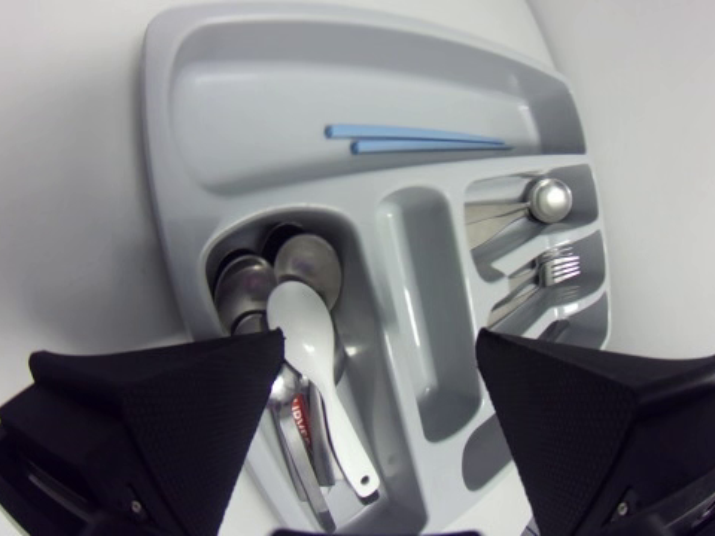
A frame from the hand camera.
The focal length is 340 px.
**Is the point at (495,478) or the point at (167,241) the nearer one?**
point at (167,241)

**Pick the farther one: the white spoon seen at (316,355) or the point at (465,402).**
point at (465,402)

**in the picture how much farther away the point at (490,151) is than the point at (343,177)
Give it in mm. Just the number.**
128

